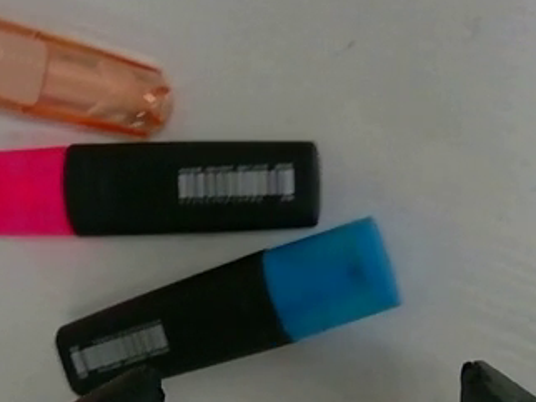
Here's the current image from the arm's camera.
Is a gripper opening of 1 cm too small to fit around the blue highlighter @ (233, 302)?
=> Yes.
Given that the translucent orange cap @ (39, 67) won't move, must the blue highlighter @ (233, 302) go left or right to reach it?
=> Left.
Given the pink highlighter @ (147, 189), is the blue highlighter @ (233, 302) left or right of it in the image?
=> Right.
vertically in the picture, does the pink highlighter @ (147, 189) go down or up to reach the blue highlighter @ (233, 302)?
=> Down.
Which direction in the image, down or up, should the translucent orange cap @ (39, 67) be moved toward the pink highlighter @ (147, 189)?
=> Down.
